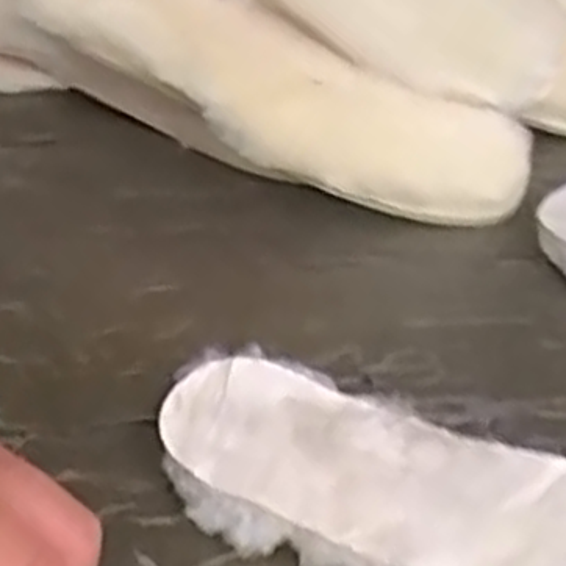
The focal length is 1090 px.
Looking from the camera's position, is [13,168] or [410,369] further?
[13,168]

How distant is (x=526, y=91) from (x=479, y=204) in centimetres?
6.6

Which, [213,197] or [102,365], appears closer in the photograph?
[102,365]

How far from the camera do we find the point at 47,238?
498mm

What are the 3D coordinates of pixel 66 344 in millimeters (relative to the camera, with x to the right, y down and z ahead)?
(-87, 25, 436)

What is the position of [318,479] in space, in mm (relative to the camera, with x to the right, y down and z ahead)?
(12, 65, 368)

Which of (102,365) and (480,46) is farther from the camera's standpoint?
(480,46)

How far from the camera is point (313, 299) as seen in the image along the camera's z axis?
473 mm

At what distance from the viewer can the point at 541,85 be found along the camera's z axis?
1.786 ft

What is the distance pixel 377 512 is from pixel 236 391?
69 mm

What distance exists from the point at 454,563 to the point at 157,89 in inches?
11.49

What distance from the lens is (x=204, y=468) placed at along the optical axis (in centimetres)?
36.1

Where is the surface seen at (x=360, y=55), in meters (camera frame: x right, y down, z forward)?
(0.039, -0.115, 0.544)

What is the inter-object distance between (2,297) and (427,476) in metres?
0.195

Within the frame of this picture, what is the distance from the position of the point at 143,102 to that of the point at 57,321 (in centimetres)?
16.2

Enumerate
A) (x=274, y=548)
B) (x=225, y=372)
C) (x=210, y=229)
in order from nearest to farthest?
1. (x=274, y=548)
2. (x=225, y=372)
3. (x=210, y=229)

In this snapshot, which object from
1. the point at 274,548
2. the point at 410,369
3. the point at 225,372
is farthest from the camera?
the point at 410,369

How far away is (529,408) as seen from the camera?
17.01 inches

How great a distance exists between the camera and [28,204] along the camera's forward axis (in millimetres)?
516

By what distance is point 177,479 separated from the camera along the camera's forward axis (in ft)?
1.200

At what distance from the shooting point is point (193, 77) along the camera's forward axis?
0.527m

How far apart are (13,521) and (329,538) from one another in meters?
0.121

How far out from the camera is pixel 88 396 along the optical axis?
41.7 cm
